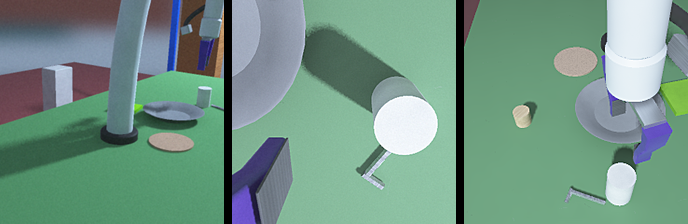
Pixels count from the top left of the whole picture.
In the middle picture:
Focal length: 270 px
The camera is separated from point 266,55 by 21.6 centimetres.
The vector from the hex key @ 373,168 to the cylinder @ 402,117 has a length of 8.8 centimetres.
Measured from the camera, the hex key @ 373,168 is 24.5 centimetres away.
